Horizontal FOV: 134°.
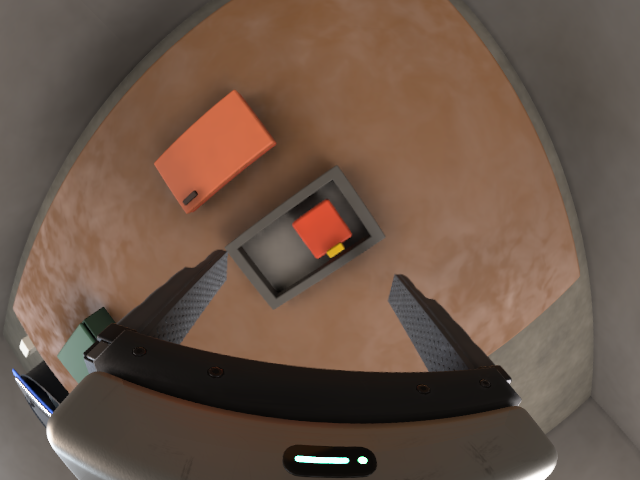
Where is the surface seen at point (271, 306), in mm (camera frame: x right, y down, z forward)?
(-44, 60, 241)

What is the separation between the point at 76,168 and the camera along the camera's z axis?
0.234 metres

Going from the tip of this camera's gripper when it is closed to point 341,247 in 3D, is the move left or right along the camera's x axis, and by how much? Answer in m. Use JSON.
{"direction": "right", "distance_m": 0.024}

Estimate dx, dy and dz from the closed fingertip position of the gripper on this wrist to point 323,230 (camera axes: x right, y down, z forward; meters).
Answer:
(0.010, -0.036, 0.013)

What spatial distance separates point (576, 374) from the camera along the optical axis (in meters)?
1.228

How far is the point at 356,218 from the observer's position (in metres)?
0.232

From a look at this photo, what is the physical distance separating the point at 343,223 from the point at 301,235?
0.035 m

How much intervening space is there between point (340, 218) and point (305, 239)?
33mm

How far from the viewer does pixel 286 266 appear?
0.800 feet

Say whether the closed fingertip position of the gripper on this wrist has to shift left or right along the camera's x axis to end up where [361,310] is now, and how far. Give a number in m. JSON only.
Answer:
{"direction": "right", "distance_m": 0.048}

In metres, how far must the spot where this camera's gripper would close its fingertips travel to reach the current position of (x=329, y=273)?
0.030

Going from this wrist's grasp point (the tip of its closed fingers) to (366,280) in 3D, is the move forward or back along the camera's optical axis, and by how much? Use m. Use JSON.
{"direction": "forward", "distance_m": 0.044}

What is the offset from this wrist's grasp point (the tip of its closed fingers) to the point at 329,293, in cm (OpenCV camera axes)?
(1.6, 2.2, 4.9)

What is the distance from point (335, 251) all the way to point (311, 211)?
37mm

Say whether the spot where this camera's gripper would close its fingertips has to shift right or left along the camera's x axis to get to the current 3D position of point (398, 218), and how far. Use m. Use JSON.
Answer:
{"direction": "right", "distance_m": 0.077}

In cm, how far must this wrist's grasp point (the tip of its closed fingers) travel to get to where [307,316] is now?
7.2

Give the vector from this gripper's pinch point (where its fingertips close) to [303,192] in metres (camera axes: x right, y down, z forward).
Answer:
(-0.006, -0.067, 0.010)

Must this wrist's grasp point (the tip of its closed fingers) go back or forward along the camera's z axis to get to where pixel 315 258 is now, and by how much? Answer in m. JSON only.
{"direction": "forward", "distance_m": 0.035}

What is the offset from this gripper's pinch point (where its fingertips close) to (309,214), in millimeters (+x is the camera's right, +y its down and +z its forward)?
(-1, -49, 10)

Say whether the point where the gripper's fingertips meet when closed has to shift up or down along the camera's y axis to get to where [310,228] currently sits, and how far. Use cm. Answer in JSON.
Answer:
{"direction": "up", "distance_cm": 3.8}
